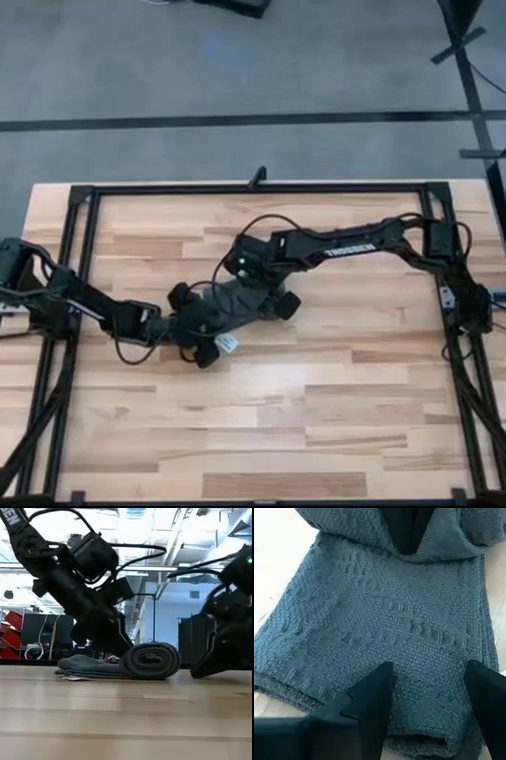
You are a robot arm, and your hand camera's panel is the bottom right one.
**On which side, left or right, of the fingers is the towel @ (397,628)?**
left

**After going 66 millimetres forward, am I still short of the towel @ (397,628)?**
no

